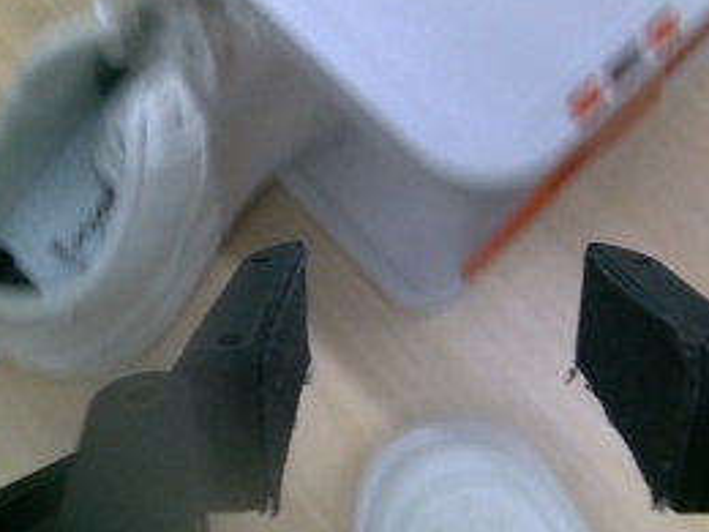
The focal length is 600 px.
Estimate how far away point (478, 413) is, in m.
0.28
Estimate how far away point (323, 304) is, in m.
0.29
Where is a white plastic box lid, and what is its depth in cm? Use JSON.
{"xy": [459, 20], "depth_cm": 13.6}
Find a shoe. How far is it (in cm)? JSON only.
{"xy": [467, 514], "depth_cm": 21.2}
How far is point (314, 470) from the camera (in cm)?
27.0
